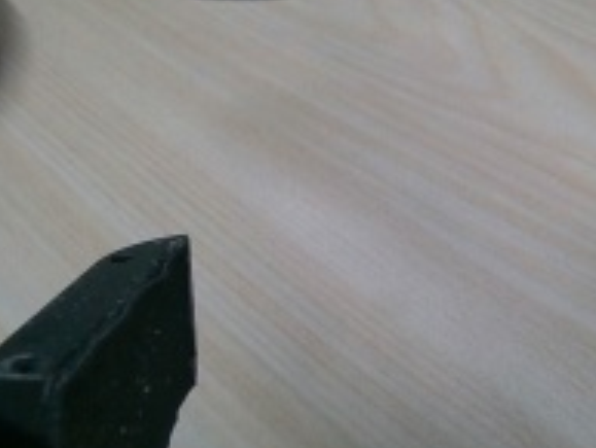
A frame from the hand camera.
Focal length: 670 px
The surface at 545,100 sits 175 mm from the camera.
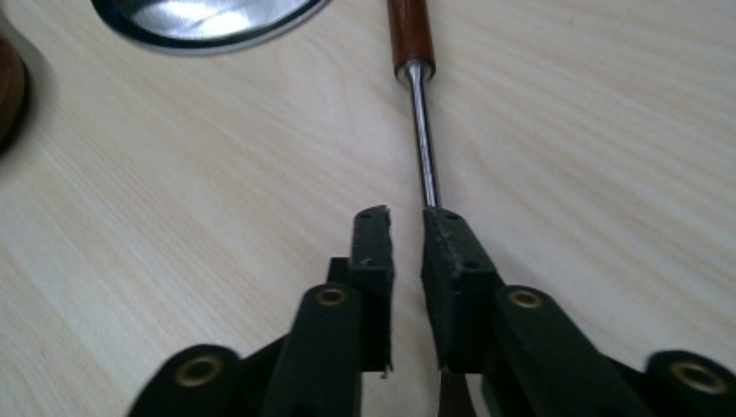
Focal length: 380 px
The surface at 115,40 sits 189 mm from the camera.
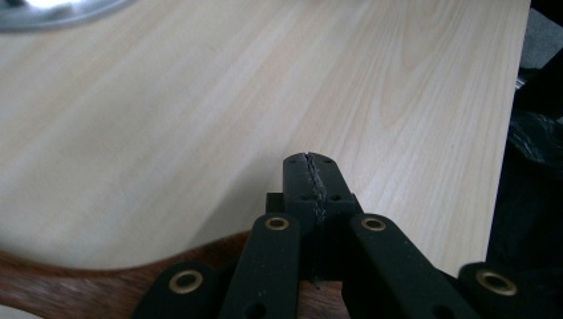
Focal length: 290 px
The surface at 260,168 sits 125 mm from the camera.
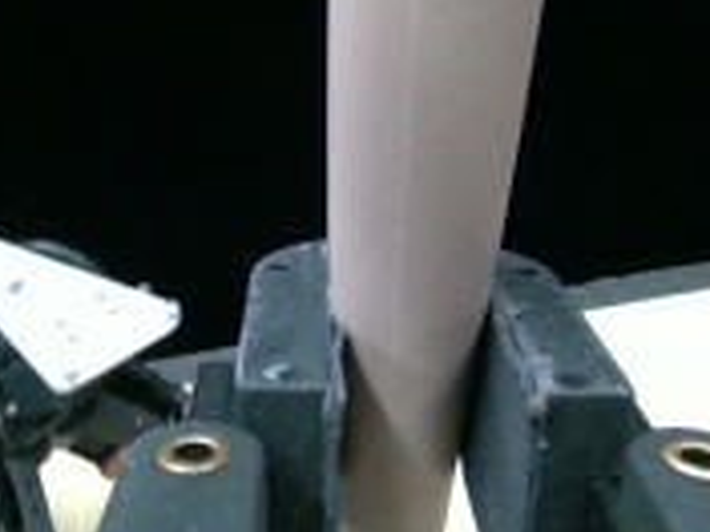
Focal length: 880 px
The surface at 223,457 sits 70 mm from the camera.
